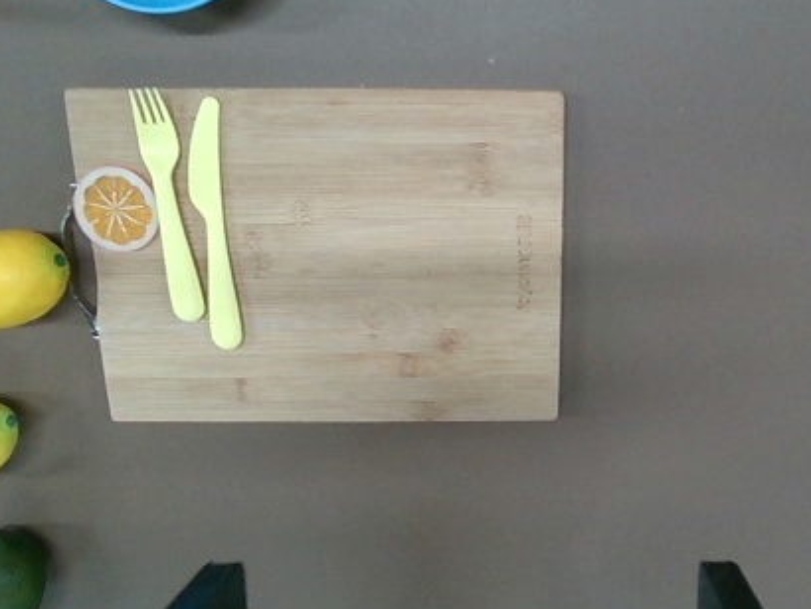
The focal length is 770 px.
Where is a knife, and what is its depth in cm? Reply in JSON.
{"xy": [206, 141], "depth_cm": 50.7}
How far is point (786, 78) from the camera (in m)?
0.526
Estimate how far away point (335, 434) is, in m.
0.581
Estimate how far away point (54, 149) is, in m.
0.519
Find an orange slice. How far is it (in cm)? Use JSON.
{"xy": [113, 200], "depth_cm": 51.4}
